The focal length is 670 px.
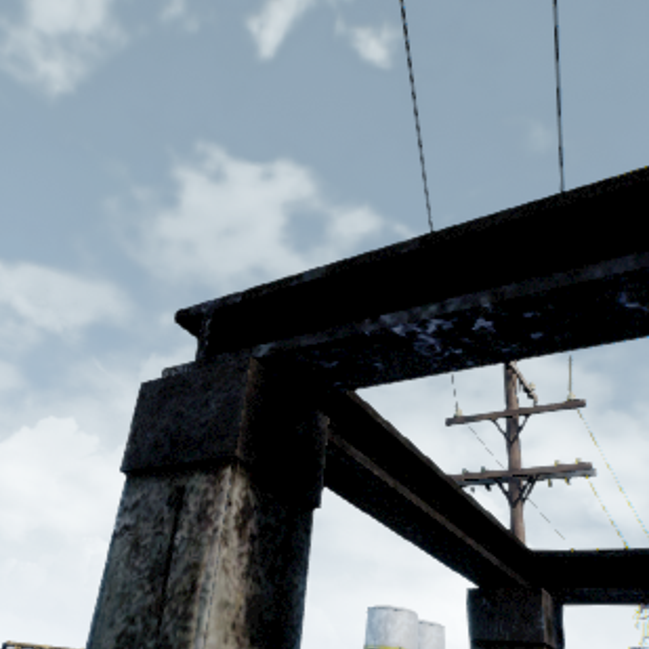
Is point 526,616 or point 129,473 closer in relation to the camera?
point 129,473

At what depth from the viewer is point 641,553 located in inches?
115

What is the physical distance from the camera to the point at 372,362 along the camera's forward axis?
139 centimetres

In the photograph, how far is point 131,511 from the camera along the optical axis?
54.2 inches

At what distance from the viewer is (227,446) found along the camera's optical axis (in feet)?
4.31

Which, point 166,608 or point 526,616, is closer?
point 166,608

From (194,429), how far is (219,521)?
23cm

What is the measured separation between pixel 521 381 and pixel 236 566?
12.0 m

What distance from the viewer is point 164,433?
1429 mm

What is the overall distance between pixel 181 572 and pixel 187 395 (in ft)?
1.27

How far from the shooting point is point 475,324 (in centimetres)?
124

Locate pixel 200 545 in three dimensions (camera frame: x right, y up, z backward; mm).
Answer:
(-241, -423, -1234)

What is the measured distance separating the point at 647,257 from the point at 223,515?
837mm

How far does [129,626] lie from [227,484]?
0.33m

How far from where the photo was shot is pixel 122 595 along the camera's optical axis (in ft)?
4.16

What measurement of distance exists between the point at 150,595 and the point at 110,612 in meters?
0.11

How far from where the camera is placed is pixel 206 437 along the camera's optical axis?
1.36m

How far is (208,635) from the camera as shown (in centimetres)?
113

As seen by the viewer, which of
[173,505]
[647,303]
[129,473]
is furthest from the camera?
[129,473]

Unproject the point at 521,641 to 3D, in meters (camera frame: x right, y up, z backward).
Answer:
(0.82, -1.35, -2.85)

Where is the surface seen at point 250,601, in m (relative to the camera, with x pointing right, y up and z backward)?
(-0.15, -0.54, -1.25)

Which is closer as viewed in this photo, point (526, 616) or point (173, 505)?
point (173, 505)

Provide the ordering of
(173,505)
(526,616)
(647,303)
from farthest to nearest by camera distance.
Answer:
(526,616), (173,505), (647,303)
